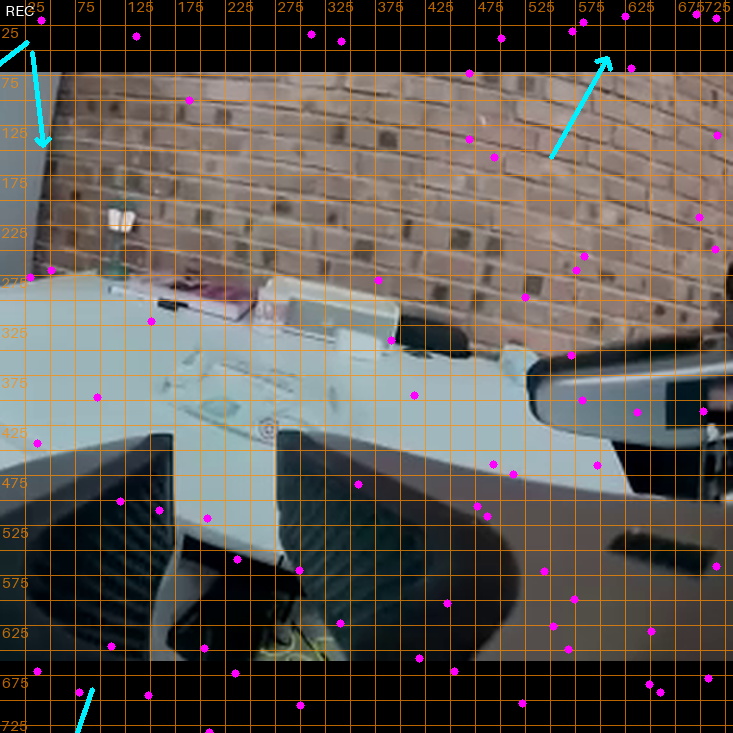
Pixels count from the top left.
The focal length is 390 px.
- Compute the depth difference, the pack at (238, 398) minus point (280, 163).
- Approximately -364 mm.
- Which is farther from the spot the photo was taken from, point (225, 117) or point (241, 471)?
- Point (225, 117).
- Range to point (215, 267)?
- Approximately 798 mm.
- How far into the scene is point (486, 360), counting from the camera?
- Approximately 864 mm.
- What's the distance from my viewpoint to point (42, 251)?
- Approximately 747 mm.
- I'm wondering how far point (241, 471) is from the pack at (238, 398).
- Approximately 73 mm.
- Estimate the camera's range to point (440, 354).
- Approximately 822 mm.
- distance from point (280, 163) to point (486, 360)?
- Approximately 601 mm.
